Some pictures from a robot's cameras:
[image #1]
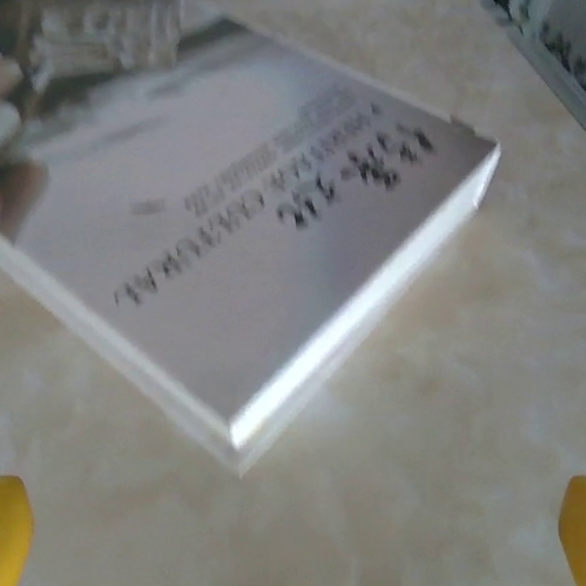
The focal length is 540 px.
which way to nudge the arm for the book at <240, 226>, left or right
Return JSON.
{"estimate": "left"}
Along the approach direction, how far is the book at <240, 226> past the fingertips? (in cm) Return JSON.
{"estimate_cm": 12.0}
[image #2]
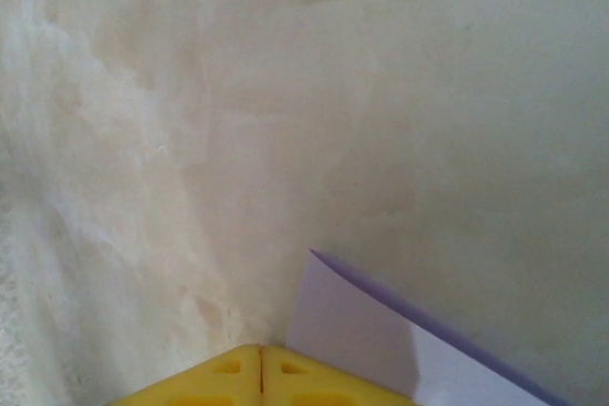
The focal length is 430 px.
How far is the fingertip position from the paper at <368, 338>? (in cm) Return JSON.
{"estimate_cm": 2.9}
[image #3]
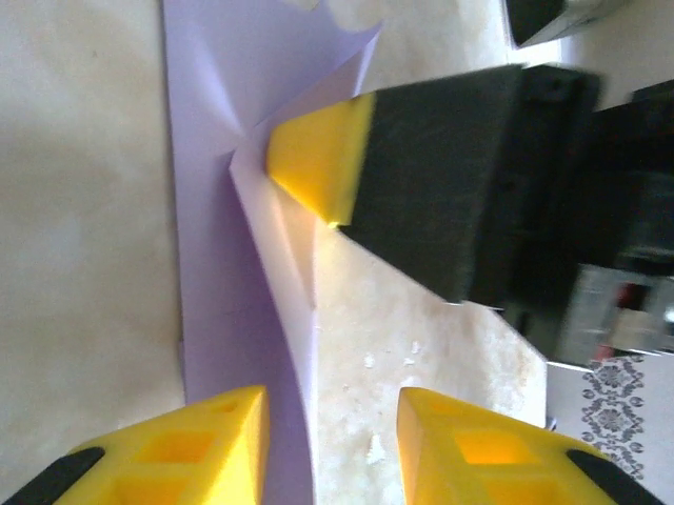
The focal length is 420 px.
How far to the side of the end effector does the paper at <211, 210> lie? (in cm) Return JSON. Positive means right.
{"right_cm": -3.4}
